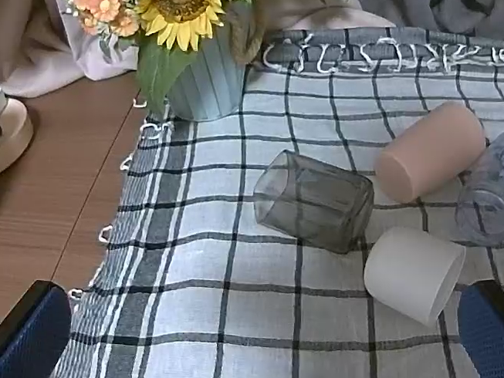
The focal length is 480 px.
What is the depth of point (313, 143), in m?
0.543
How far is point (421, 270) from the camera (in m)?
0.321
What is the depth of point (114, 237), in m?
0.444
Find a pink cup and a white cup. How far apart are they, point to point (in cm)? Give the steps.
Pink cup: at (438, 146), depth ≈ 43.7 cm
White cup: at (413, 268), depth ≈ 32.5 cm
Gap across the image ≈ 10.8 cm
Depth gap = 43.7 - 32.5 = 11.2 cm
Total distance = √(gap across the image² + depth gap²) = √(10.8² + 11.2²) = 15.6 cm
